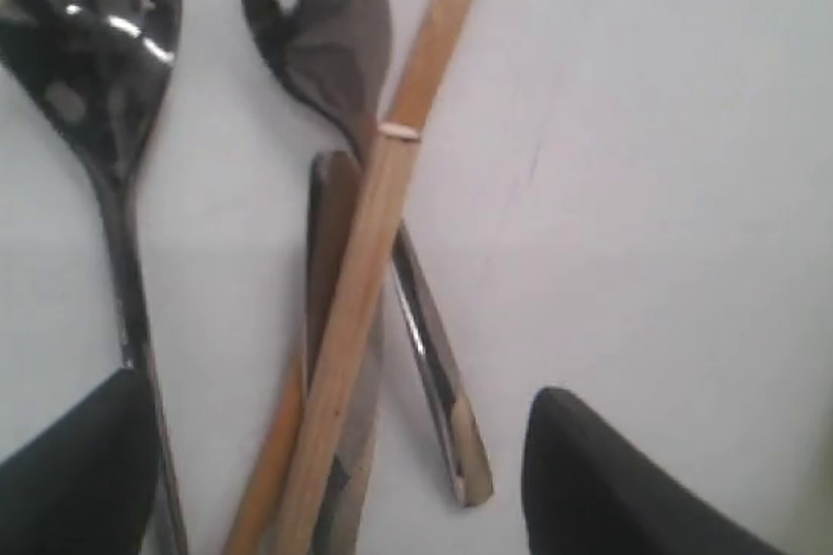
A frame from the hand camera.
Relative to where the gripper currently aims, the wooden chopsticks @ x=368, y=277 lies 4 millimetres right and 22 millimetres up.
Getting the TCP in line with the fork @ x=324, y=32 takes 4 millimetres left and 65 millimetres up.
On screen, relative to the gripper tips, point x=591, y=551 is lower.
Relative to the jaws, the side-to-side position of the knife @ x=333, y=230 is 2 millimetres left.
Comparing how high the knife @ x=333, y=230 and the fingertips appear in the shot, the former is higher.
